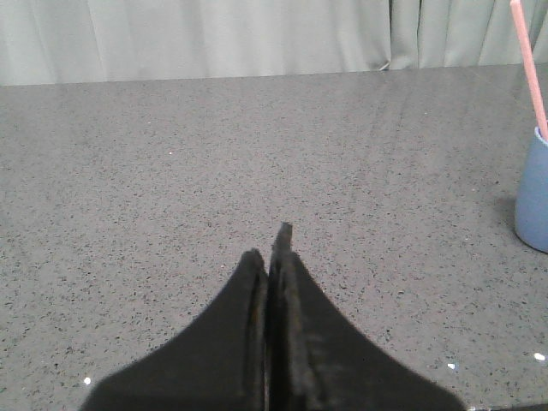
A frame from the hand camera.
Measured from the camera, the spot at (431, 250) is 15.4 in away.
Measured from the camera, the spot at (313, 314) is 3.2 in away.
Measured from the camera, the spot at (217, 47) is 29.9 in away.
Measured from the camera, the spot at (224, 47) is 29.9 in away.
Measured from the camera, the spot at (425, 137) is 22.8 in away.
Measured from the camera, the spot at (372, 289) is 13.9 in away.
